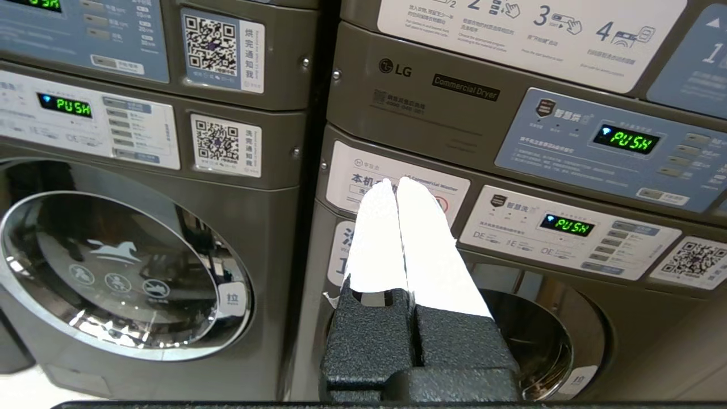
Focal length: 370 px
What's the z-distance of the washer located at (147, 239) from the camera? In metres, please. Reply in plain English. That's 0.680 metres.
Estimate the physical length of the white label located at (594, 242) from the picture. In metres, please. Reply in plain English. My estimate is 0.284 metres.
What's the distance from my viewpoint to the white label located at (594, 242)? In metres, please. Reply in plain English. The depth is 0.531 metres.
